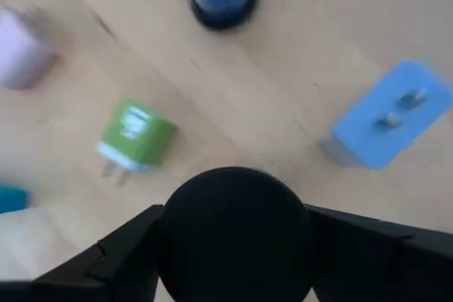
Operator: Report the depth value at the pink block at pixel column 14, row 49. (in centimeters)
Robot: 21.3 centimeters
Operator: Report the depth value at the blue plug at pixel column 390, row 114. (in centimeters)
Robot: 13.1 centimeters
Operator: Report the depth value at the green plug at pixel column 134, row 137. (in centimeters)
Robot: 18.6 centimeters
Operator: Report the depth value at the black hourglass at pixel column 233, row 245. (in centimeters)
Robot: 8.0 centimeters
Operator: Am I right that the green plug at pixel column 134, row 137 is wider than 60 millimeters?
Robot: Nope
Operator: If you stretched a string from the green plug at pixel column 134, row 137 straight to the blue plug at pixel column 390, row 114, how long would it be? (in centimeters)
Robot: 13.5 centimeters
